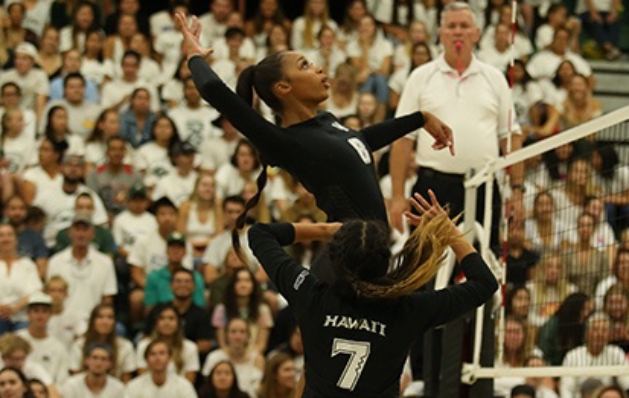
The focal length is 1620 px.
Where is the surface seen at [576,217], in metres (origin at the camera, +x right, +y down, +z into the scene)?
(2.36, 0.16, 14.55)

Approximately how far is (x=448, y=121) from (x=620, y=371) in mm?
2335

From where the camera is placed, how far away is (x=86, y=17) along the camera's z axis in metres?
19.0

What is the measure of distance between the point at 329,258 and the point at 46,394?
6983mm

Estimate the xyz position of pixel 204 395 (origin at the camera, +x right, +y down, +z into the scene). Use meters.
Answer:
(-0.90, 1.62, 13.42)

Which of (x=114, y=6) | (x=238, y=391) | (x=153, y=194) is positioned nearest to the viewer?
(x=238, y=391)

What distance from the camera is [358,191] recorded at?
287 inches

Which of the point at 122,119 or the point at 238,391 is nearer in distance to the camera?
the point at 238,391

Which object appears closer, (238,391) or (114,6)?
(238,391)

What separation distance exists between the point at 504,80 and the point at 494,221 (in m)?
0.95

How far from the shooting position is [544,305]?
13.6 m

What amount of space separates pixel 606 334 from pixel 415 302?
6585mm

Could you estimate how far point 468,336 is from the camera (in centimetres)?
913

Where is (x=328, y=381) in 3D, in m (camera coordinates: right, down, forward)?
(0.05, 0.73, 6.46)

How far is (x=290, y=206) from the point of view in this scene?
16.0 m

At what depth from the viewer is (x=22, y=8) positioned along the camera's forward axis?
19.1 m

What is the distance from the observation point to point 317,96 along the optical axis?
7.35m

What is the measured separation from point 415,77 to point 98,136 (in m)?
7.63

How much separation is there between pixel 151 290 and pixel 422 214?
8.44 metres

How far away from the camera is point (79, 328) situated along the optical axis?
1473 cm

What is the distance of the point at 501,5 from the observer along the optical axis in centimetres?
2011

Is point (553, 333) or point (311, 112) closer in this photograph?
point (311, 112)

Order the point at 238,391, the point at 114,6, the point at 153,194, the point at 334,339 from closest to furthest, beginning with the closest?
1. the point at 334,339
2. the point at 238,391
3. the point at 153,194
4. the point at 114,6
